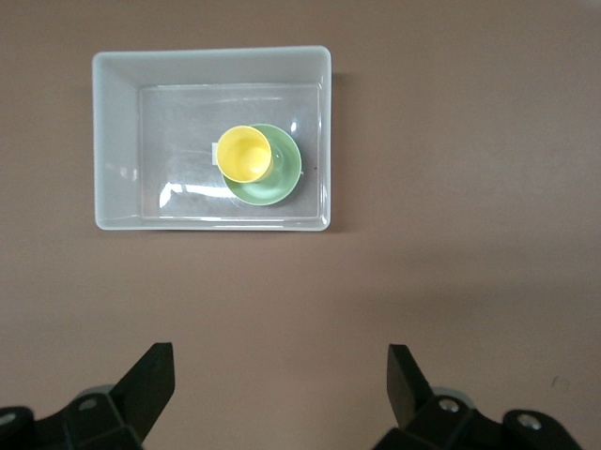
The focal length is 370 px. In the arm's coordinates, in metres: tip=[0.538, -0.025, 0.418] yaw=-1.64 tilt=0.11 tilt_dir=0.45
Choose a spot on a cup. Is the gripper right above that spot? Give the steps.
Cup: at (245, 158)
Spot straight below the gripper: (311, 269)
Error right in the image ≈ -0.090 m
Error up in the image ≈ 0.165 m
Image right, in the arm's axes = (cos(yaw), sin(yaw)) = (cos(-1.64), sin(-1.64)) = (-0.069, -0.998)
Image up, in the arm's axes = (-sin(yaw), cos(yaw)) = (0.998, -0.069)
Move = error right · image right + error up · image up = -0.090 · (-0.069, -0.998) + 0.165 · (0.998, -0.069) = (0.171, 0.078) m
Goal = tip + move = (0.538, -0.025) + (0.171, 0.078) = (0.709, 0.053) m
Length of the move = √(0.171² + 0.078²) = 0.188 m
Lined up (within 0.02 m)? 0.188 ≥ 0.02, so no
